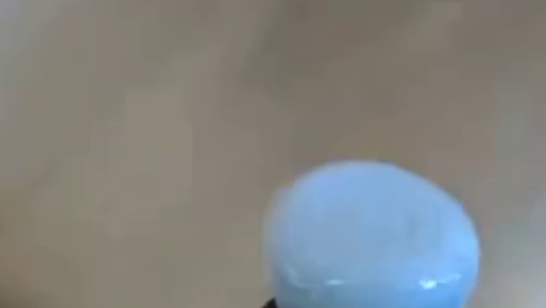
(1) Camera distance of point [72, 296]?
Solution: 141 mm
(2) Given point [454, 138] and point [3, 254], return the one closer to the camera.
Solution: Point [454, 138]
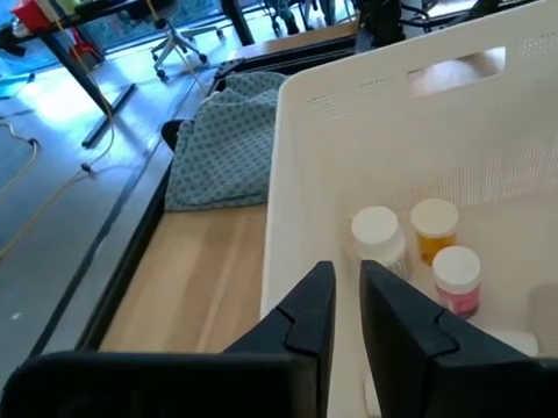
(3) Camera distance of point [178, 45]?
Solution: 3299 mm
(4) Given point [307, 297] and point [100, 157], return the one closer to the camera.
Solution: Point [307, 297]
